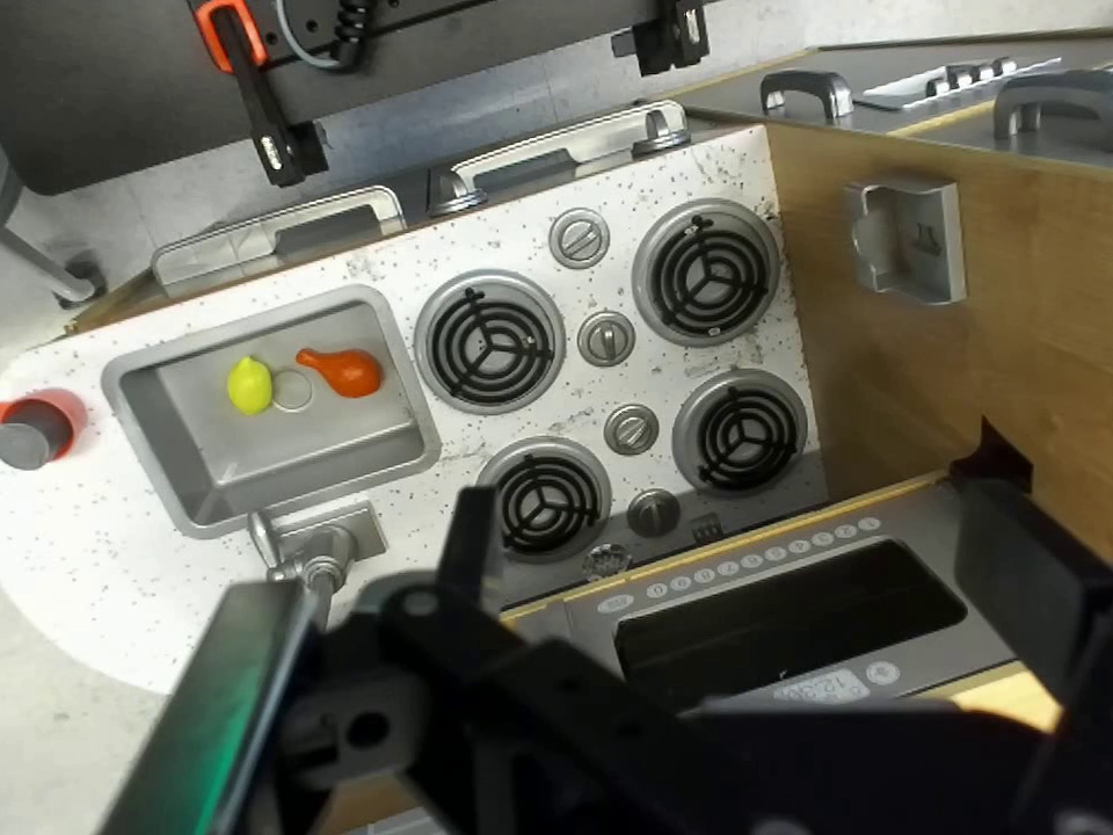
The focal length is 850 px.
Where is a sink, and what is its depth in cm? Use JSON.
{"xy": [303, 438], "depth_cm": 82.0}
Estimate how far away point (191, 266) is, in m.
0.796
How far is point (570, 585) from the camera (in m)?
0.854
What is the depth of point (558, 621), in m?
0.571
